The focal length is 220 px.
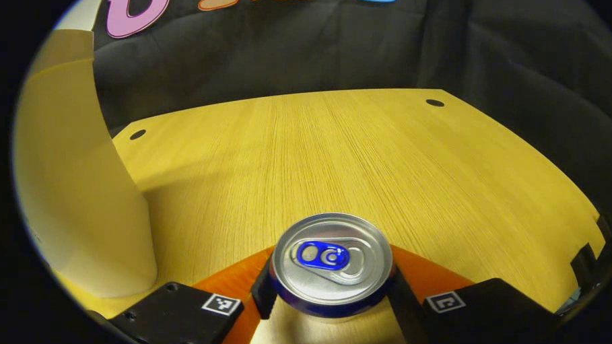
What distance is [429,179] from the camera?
24.6 cm

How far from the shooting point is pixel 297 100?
19.84 inches

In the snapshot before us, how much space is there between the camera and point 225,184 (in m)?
0.27

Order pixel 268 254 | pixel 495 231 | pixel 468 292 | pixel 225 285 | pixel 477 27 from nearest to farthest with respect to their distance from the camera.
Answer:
pixel 468 292 → pixel 225 285 → pixel 268 254 → pixel 495 231 → pixel 477 27

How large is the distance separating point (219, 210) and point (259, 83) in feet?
1.63

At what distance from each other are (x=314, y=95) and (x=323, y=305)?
532mm

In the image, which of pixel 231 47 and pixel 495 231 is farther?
pixel 231 47

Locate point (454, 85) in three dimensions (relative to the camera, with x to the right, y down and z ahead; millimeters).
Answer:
(542, -358, 581)

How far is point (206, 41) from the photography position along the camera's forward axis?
44.3 cm

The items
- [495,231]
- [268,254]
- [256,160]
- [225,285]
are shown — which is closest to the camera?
[225,285]

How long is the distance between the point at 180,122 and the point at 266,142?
30.0cm

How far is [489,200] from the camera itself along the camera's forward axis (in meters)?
0.20

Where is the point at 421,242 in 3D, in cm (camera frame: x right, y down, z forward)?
(10.9, 8.1, 17.5)

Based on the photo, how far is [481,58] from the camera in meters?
0.42

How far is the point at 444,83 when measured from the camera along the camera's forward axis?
23.24 inches

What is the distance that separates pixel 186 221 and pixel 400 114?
0.45 m

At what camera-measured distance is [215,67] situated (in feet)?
1.68

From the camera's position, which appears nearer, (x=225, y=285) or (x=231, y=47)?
(x=225, y=285)

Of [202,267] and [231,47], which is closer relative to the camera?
[202,267]

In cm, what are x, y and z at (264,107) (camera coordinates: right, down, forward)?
(-10.3, -17.3, 48.3)

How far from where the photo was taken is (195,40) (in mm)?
431

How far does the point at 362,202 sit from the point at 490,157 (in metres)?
0.26

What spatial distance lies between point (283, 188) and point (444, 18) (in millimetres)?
779
